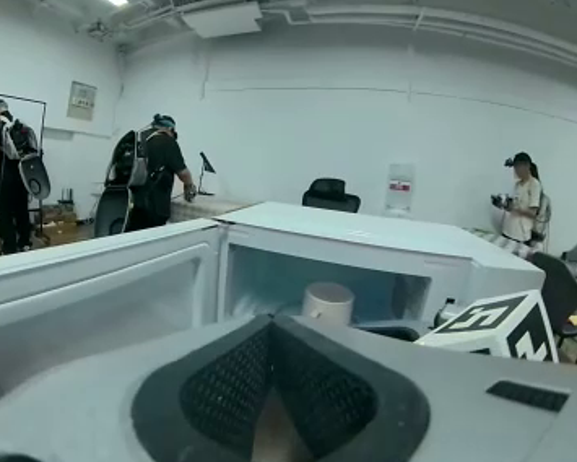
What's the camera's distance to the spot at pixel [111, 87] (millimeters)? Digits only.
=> 3014
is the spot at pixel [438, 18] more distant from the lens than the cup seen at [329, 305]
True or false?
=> true
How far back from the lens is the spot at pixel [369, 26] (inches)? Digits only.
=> 88.3
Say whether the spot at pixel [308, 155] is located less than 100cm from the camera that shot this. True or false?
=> false
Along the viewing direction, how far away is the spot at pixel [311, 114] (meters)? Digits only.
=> 2.613
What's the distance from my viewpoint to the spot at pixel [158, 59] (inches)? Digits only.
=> 116.5
